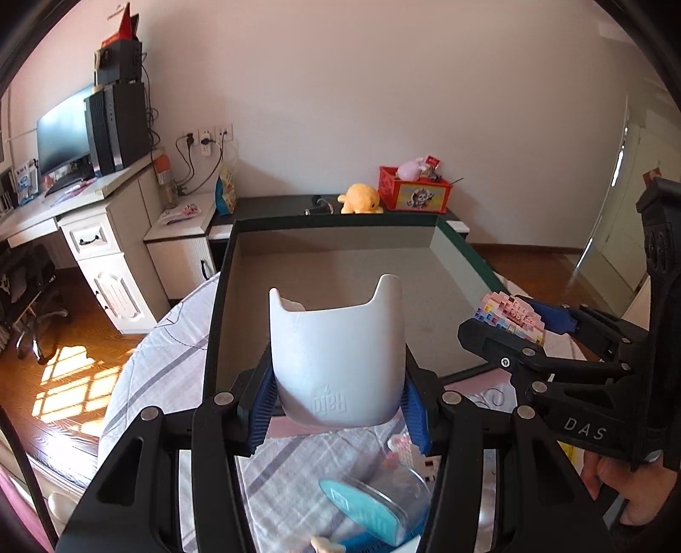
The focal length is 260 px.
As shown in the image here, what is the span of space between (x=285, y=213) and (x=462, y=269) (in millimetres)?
939

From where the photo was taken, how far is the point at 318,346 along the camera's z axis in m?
0.09

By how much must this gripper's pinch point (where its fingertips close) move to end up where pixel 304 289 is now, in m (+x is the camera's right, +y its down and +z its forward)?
(-0.035, -0.024, 0.163)

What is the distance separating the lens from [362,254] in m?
0.35

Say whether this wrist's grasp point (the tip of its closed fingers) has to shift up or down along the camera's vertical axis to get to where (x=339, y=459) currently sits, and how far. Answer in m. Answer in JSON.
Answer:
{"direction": "down", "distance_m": 0.098}

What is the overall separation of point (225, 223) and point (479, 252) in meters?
1.71

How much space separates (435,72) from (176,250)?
1.50 m

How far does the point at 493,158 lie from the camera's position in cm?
130.3

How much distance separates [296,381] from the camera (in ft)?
0.29

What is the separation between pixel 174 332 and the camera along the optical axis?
23.3 cm

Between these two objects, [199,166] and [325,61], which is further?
[199,166]

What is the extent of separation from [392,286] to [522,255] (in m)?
2.36

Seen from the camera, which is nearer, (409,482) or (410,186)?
(409,482)

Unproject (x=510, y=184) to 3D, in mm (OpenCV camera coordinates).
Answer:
(1223, -667, 1443)

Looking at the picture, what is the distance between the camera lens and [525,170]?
4.512 ft

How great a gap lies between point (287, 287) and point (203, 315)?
0.10 meters

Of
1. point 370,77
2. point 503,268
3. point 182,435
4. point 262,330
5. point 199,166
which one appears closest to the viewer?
point 182,435

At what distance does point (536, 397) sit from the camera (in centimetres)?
6.8

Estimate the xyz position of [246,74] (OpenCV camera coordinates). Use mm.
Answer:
(-394, -915, 846)

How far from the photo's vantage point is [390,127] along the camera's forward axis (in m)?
1.14

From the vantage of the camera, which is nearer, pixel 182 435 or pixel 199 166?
pixel 182 435

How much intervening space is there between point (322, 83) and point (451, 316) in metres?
1.17

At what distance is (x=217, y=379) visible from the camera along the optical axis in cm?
16.1

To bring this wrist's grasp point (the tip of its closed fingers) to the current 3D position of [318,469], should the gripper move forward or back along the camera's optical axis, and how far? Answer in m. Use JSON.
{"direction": "forward", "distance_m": 0.024}

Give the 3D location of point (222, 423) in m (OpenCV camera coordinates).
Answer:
(-0.033, 0.042, 0.064)

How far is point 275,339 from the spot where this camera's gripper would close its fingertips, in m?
0.04

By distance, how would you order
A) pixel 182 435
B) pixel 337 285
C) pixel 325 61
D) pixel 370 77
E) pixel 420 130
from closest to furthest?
pixel 182 435 < pixel 337 285 < pixel 325 61 < pixel 370 77 < pixel 420 130
